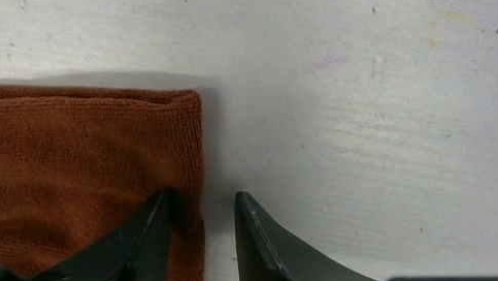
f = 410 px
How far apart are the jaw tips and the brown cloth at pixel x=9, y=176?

70 millimeters

